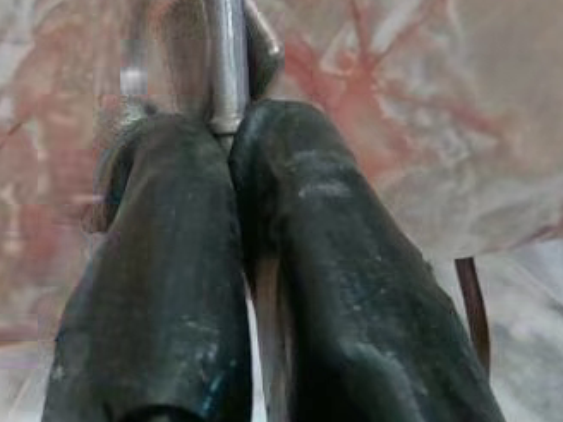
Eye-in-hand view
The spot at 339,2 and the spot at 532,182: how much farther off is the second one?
7.9 in
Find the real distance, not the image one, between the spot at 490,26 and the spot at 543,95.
4.0 in
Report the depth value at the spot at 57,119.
18.5 in
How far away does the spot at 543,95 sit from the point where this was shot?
23.5 in
